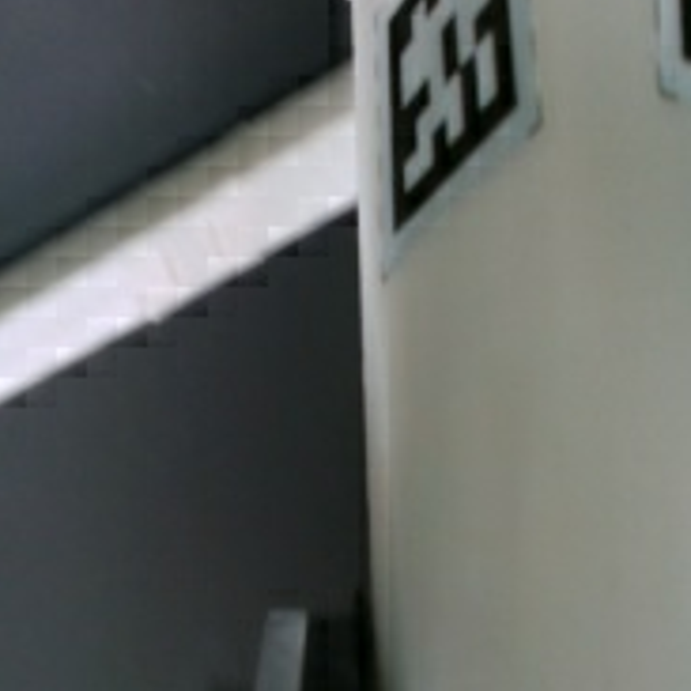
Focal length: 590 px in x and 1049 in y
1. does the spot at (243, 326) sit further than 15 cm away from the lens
yes
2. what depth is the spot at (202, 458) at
32.1 cm
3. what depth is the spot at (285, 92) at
25.2 cm
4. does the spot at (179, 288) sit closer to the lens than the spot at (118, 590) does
yes
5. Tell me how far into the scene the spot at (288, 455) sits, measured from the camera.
31.9 cm
